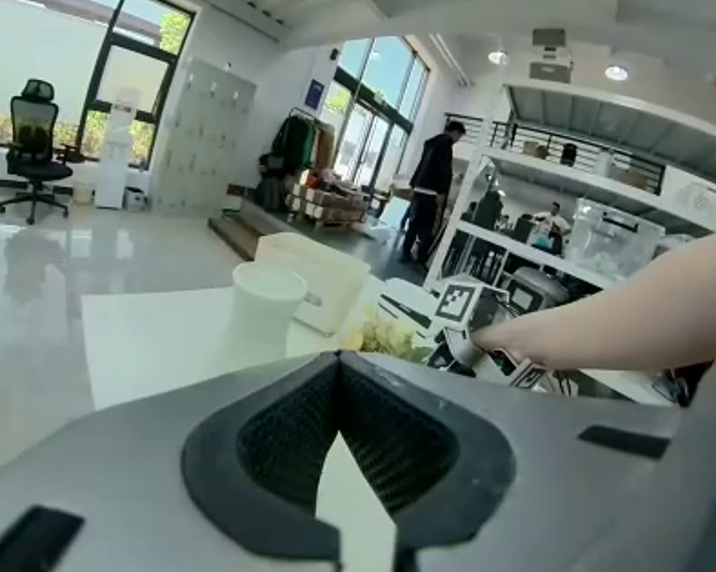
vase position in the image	<271, 300>
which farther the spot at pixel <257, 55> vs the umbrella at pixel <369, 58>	Not visible
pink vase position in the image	No pink vase in view
